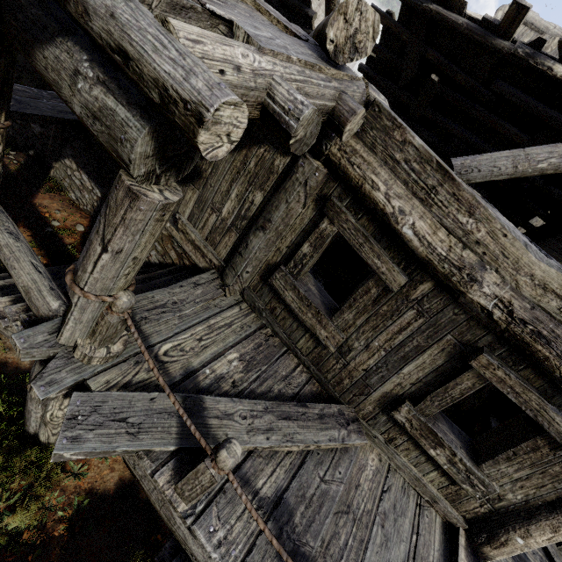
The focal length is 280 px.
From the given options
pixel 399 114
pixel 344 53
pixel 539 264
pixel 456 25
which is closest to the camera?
pixel 344 53

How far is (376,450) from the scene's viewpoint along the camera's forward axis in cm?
393

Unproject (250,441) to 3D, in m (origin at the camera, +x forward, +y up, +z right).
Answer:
(2.96, -1.69, -0.32)

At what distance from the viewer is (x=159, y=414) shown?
8.69 feet

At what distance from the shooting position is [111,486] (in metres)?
3.93

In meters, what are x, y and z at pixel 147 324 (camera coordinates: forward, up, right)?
(3.24, -0.50, -1.54)

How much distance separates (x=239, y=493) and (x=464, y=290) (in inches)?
111

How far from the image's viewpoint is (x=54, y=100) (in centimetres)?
493

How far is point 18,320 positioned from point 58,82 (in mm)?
2278

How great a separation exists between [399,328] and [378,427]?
150 centimetres

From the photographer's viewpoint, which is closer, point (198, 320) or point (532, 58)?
point (198, 320)

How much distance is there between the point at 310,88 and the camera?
2291 millimetres

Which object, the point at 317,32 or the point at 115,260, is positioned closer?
the point at 115,260

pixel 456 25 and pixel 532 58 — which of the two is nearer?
pixel 532 58

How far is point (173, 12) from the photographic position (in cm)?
182

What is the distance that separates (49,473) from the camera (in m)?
3.63

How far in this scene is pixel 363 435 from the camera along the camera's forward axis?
3.73m

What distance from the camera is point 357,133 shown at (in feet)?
10.5

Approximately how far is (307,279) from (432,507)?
3489 mm

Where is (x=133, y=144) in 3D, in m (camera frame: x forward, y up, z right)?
(1.71, 0.83, -0.90)

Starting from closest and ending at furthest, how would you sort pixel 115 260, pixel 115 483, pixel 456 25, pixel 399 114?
1. pixel 115 260
2. pixel 115 483
3. pixel 456 25
4. pixel 399 114

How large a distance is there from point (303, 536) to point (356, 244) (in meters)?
3.08

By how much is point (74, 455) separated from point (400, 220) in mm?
3685
